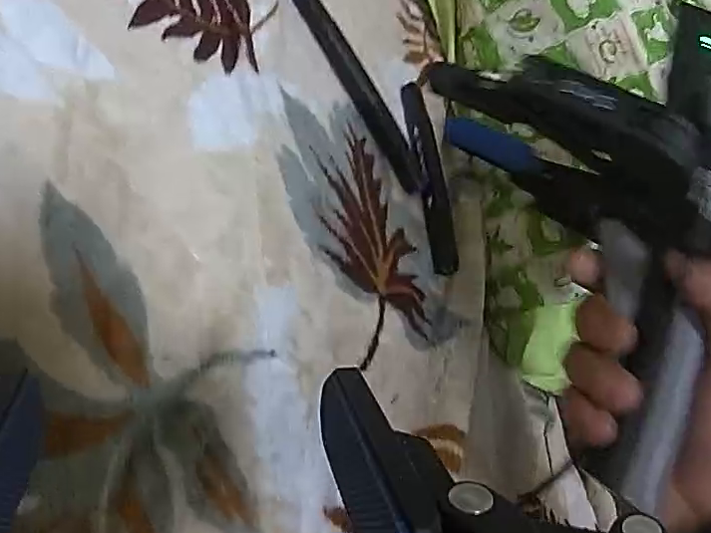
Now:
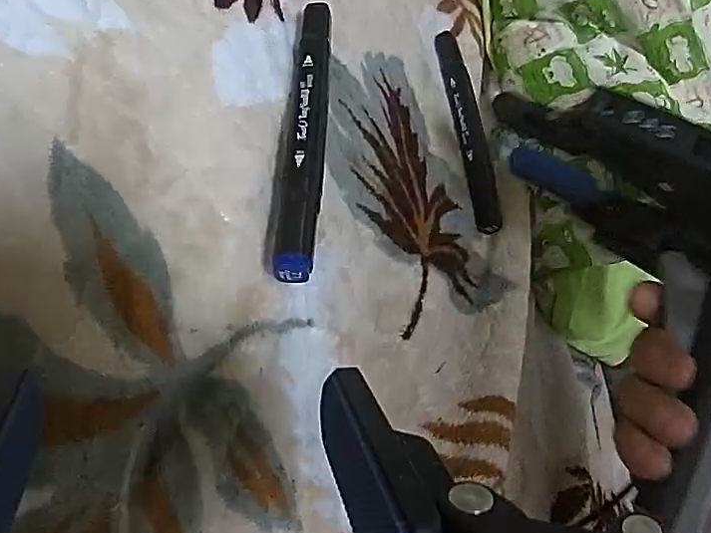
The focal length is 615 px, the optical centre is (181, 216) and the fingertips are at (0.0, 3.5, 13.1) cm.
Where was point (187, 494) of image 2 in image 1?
[160, 504]
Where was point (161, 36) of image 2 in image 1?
[143, 86]
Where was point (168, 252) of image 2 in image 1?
[144, 286]
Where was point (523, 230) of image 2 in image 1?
[478, 271]
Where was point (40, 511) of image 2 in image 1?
[28, 516]
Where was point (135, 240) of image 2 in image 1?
[115, 274]
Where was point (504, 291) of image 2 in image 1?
[458, 328]
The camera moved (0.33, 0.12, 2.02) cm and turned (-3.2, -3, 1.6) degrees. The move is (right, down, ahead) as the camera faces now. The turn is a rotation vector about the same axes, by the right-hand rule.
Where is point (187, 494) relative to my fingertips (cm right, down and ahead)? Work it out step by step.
In image 1: (160, 504)
Lens distortion: too large to triangulate
Depth ≈ 16.6 cm
Right of the camera ≈ 0.2 cm
Down from the camera ≈ 8.1 cm
From the fingertips = (right, down, depth) - fingertips = (0.2, 8.1, 16.6) - (0.0, 3.5, 13.1) = (0.2, 4.6, 3.5) cm
If I closed now, would that point be between the fingertips? no
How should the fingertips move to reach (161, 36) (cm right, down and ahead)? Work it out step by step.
In image 1: (143, 86)
Lens distortion: too large to triangulate
Depth ≈ 22.9 cm
Right of the camera ≈ -0.8 cm
Down from the camera ≈ -6.9 cm
From the fingertips = (right, down, depth) - fingertips = (-0.8, -6.9, 22.9) - (0.0, 3.5, 13.1) = (-0.8, -10.4, 9.8) cm
If I closed now, would that point be between the fingertips? no
